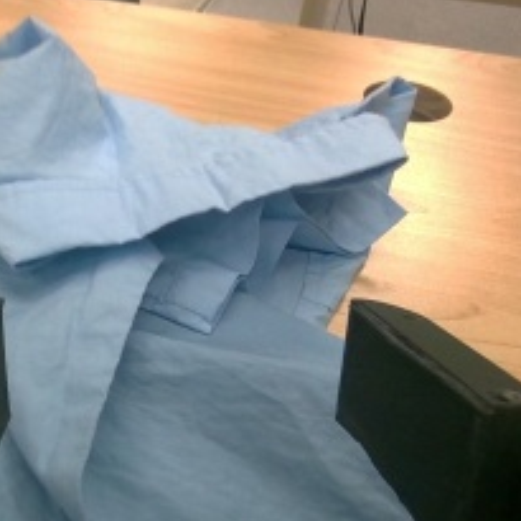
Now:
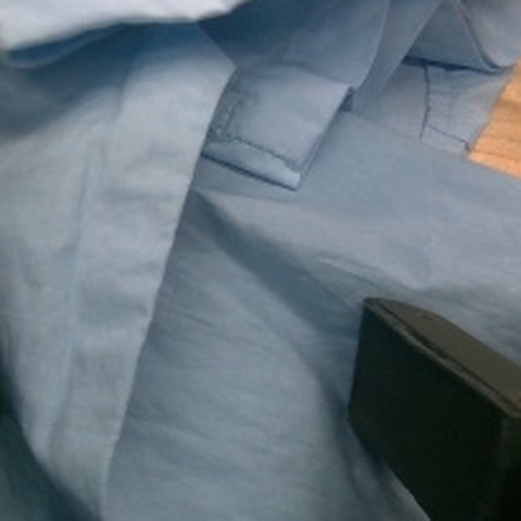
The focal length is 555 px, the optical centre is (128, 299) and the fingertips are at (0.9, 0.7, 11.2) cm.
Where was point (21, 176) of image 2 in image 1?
[32, 328]
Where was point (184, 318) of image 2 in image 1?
[131, 407]
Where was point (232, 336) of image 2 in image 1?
[162, 419]
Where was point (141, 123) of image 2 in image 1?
[103, 295]
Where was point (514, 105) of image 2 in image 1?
[370, 280]
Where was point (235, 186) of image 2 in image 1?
[170, 332]
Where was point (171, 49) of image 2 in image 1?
[123, 251]
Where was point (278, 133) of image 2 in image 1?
[197, 300]
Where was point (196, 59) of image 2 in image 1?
[138, 256]
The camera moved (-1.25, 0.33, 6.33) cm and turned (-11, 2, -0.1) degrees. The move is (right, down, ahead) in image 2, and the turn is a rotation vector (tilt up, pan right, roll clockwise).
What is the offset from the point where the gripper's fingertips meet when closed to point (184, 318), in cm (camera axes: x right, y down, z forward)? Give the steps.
Same point in image 1: (131, 407)
Lens distortion: small
Corrected for the turn = (131, 407) rotated by (11, -2, 0.1) degrees = (112, 299)
Disparity in x = 112 - 184 = -72 px
Pixels from centre = 112 - 128 = -16 px
Depth = (focal length × move right - pixels from centre × move ahead) / disparity = (555 × (-1.25) - (-16) × 6.33) / (-72) = (-693.75 - (-101.28)) / (-72) = -592.47 / (-72) = 8.2 cm
Right of the camera = (x - centre x) × depth / focal length = (184 - 128) × 8.2 / 555 = 0.8 cm
Down from the camera = (y - centre y) × depth / focal length = (318 - 299) × 8.2 / 555 = 0.3 cm
Offset = (right, down, depth) - fingertips = (0.8, 0.3, 8.2) - (0.9, 0.7, 11.2) = (-0.1, -0.4, -3.0) cm
Between the fingers? maybe
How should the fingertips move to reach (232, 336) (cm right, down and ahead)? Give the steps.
Same point in image 1: (162, 419)
Lens distortion: small
Corrected for the turn = (162, 419) rotated by (11, -2, 0.1) degrees = (142, 311)
Disparity in x = 142 - 232 = -90 px
Pixels from centre = 142 - 128 = 14 px
Depth = (focal length × move right - pixels from centre × move ahead) / disparity = (555 × (-1.25) - 14 × 6.33) / (-90) = (-693.75 - 88.62) / (-90) = -782.37 / (-90) = 8.7 cm
Right of the camera = (x - centre x) × depth / focal length = (232 - 128) × 8.7 / 555 = 1.6 cm
Down from the camera = (y - centre y) × depth / focal length = (336 - 299) × 8.7 / 555 = 0.6 cm
Offset = (right, down, depth) - fingertips = (1.6, 0.6, 8.7) - (0.9, 0.7, 11.2) = (0.7, -0.1, -2.5) cm
Between the fingers? yes
